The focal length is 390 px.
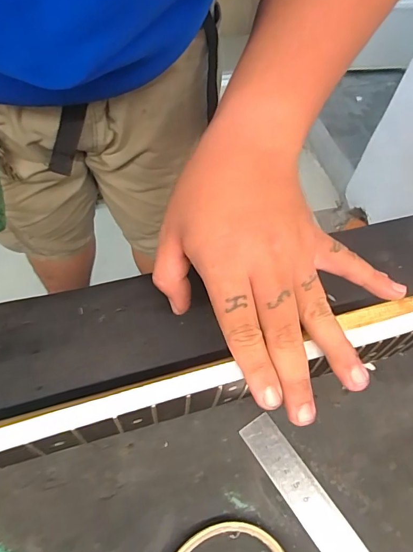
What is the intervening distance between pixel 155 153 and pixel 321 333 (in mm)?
375

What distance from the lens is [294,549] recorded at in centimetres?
24.5

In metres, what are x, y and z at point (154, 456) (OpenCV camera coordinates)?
(-0.037, 0.127, 0.273)

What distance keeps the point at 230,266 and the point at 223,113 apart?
0.348 ft

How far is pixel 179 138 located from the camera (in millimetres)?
531

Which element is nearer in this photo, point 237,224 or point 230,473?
point 237,224

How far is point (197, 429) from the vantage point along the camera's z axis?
0.282 meters

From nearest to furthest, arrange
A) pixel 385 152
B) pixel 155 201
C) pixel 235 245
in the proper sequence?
pixel 235 245 → pixel 155 201 → pixel 385 152

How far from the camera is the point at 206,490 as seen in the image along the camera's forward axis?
0.857 ft

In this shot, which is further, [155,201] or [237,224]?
[155,201]

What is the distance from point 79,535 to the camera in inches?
9.73

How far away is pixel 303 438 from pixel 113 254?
3.615 ft

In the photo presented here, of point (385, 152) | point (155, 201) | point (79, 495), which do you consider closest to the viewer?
point (79, 495)

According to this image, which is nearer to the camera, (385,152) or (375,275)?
(375,275)

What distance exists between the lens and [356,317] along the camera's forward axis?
0.888 feet

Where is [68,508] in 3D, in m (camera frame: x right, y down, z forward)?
(-0.091, 0.154, 0.256)

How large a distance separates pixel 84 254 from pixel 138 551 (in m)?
0.664

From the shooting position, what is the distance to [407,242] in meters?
0.384

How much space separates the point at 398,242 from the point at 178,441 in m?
0.280

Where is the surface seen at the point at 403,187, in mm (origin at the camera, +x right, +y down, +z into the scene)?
(509, -227, 1024)

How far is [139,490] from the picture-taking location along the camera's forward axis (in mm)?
261

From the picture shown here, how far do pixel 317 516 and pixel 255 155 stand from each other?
23.6cm

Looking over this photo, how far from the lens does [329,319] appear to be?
0.244m
